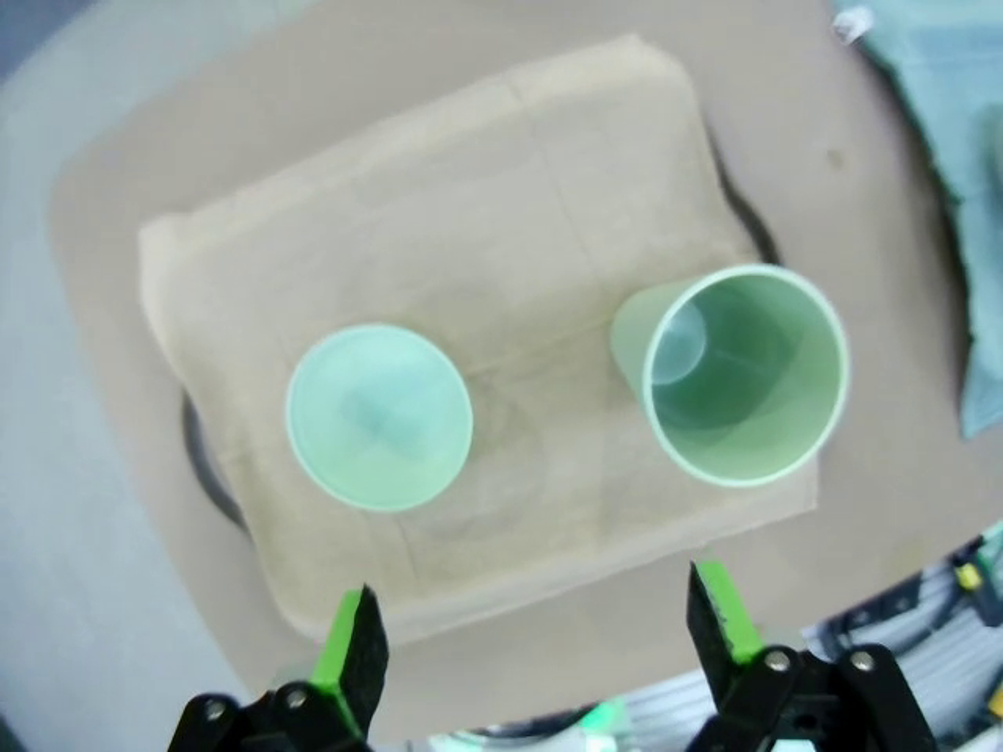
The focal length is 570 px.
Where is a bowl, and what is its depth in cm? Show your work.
Location: (376, 415)
Endpoints: (379, 325), (379, 511)
Size in pixels = 511 − 325 = 186 px
Physical size ≈ 11.3 cm
Distance from the camera = focal length × physical size / size in pixels = 570 × 11.3 / 186 = 34.6 cm
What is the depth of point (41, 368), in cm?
128.7
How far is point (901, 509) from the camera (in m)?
0.377
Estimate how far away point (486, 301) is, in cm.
36.1
